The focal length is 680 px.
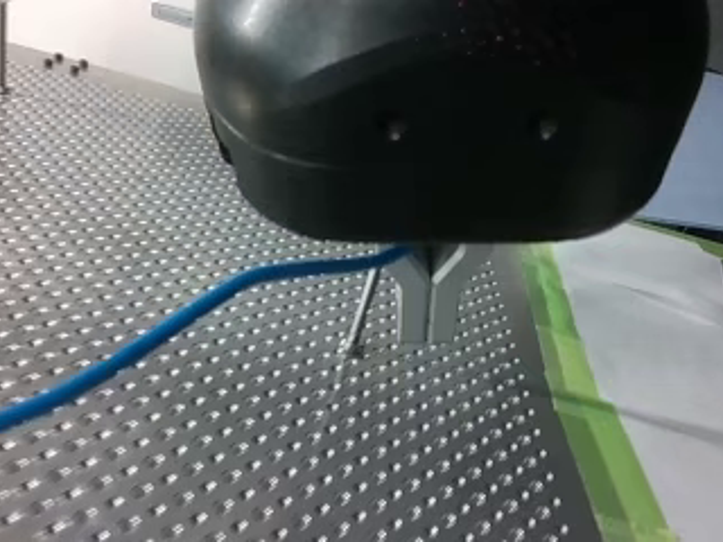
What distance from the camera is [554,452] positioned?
1.459 ft

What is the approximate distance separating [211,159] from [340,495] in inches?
17.12

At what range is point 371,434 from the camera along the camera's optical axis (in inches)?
16.27

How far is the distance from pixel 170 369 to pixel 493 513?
209 millimetres

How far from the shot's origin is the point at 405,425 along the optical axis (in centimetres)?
42.8

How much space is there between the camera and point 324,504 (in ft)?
1.175

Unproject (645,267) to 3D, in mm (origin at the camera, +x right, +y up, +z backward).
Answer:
(326, 4, -784)

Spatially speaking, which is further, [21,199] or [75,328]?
[21,199]

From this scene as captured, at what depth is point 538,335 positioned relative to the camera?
57.3 centimetres

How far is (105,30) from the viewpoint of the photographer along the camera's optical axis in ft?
3.726

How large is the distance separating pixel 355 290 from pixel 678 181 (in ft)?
2.175

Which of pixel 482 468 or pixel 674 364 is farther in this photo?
pixel 674 364

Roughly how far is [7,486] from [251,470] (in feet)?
0.378

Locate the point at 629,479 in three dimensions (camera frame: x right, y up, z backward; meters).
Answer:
(0.175, -0.136, -0.442)

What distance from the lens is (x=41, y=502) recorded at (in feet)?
1.041

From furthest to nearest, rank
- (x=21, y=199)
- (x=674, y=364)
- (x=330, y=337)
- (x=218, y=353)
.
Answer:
(x=674, y=364), (x=21, y=199), (x=330, y=337), (x=218, y=353)

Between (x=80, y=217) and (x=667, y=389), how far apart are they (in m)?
0.492

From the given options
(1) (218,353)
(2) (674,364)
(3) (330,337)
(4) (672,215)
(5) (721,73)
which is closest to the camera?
(1) (218,353)

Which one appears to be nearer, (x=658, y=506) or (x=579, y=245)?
(x=658, y=506)

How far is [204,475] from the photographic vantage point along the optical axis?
35.5cm

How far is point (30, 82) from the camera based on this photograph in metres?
0.750

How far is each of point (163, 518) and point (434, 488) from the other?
150 mm

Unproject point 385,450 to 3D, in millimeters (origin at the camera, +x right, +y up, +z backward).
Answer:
(14, -107, -405)
